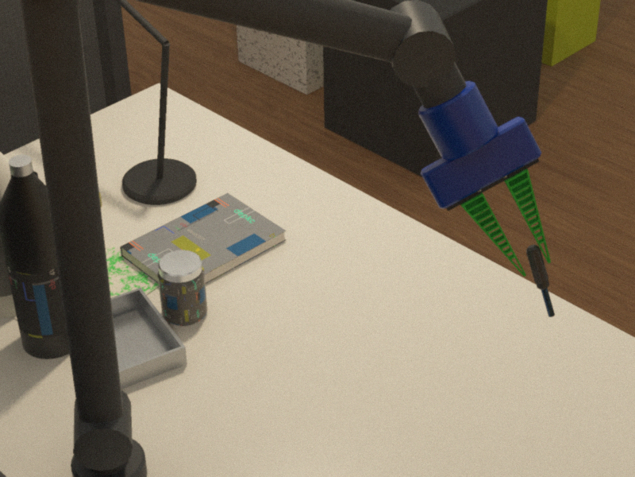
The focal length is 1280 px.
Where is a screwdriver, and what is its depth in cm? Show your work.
Location: (540, 275)
Edge pixels: (531, 244), (552, 316)
Apparent span = sqrt((552 - 531)**2 + (316 - 244)**2) = 75 px
Actual span ~ 9.6 cm
Distance = focal length * actual span / apparent span = 1280 * 9.6 / 75 = 163.8 cm
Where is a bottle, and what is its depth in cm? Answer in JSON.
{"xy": [32, 262], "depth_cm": 174.6}
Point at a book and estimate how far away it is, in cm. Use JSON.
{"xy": [208, 235], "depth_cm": 205.4}
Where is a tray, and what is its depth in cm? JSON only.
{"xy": [144, 339], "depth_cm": 187.6}
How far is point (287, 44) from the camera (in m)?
3.622
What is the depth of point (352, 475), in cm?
166.1
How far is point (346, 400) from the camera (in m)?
1.773
